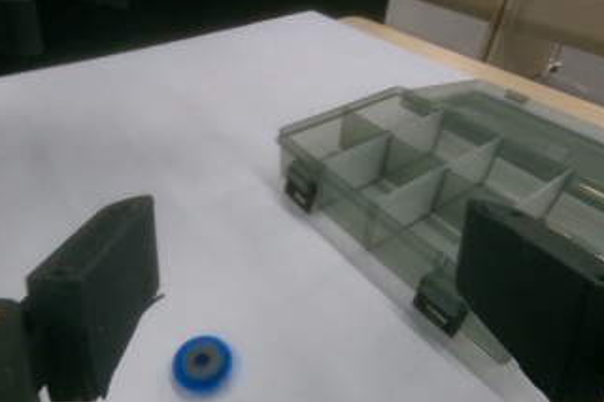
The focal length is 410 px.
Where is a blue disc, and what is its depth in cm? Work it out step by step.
Position in the image: (201, 359)
Endpoints: (172, 365), (231, 365)
Size in the image = 231 - 172 = 59 px
Physical size ~ 2.8 cm
Distance from the camera = focal length * physical size / size in the image = 410 * 2.8 / 59 = 19.5 cm
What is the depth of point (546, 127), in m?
0.37
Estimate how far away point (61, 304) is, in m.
0.06
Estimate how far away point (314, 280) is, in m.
0.24
